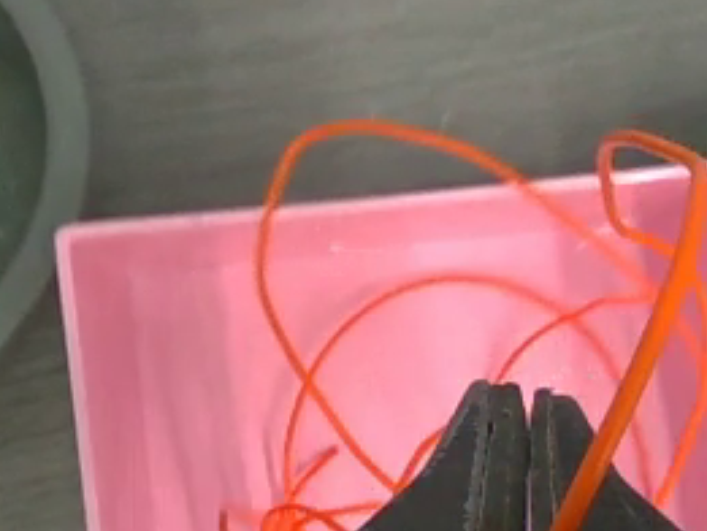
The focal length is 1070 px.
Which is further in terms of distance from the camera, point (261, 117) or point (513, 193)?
point (261, 117)

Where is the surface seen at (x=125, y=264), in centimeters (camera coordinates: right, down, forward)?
(-5.2, 0.0, 26.2)

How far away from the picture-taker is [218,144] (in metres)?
0.303

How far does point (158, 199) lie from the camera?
30.1 centimetres

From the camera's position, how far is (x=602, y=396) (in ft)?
0.970

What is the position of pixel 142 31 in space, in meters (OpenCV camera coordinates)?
(-0.056, -0.064, 0.307)

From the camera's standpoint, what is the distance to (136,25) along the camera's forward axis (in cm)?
30.7

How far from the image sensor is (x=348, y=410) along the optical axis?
0.958ft

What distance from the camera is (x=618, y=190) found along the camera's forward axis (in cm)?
24.0

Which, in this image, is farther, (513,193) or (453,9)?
(453,9)

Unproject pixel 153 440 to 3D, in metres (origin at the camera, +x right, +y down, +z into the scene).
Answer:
(-0.051, 0.045, 0.288)

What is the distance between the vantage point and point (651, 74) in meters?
0.312

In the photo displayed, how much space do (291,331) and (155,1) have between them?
99mm

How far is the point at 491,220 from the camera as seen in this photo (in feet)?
0.884

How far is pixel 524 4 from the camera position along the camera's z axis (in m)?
0.313

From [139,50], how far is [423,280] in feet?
0.328

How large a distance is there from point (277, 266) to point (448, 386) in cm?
5.6

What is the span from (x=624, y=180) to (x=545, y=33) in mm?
93

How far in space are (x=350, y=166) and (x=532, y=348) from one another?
0.072m

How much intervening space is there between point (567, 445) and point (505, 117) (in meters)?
0.207
